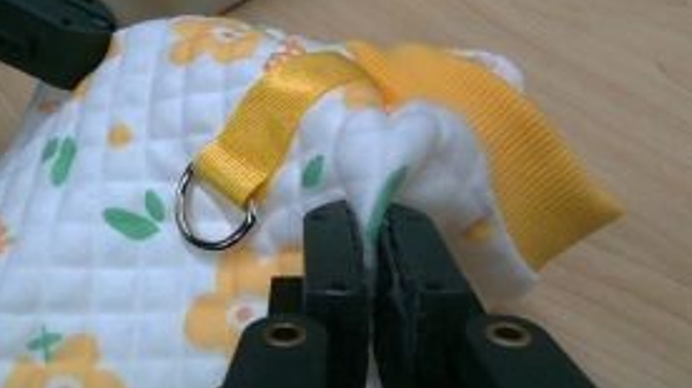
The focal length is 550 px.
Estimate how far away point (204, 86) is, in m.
0.127
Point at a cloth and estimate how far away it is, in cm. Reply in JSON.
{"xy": [73, 314], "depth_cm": 10.8}
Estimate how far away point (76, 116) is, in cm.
14.3
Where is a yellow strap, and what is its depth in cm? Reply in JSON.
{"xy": [236, 163], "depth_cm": 10.6}
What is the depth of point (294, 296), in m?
0.084
